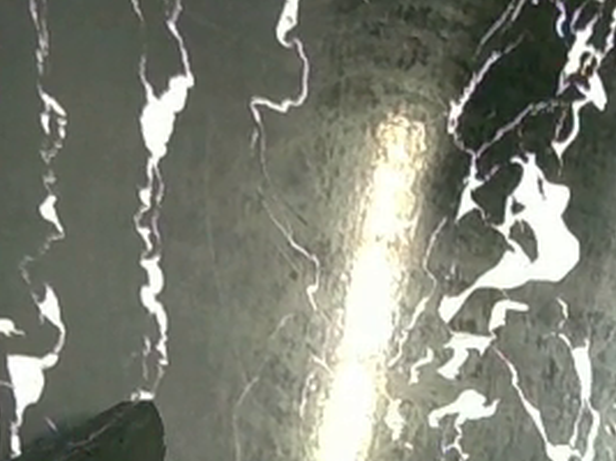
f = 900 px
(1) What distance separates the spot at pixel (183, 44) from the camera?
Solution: 29.6 centimetres
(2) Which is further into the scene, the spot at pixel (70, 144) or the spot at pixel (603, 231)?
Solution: The spot at pixel (70, 144)
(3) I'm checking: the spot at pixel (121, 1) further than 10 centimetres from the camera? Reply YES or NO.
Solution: YES
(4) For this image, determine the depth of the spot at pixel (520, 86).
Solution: 26.9 centimetres
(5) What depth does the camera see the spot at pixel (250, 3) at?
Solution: 28.8 centimetres
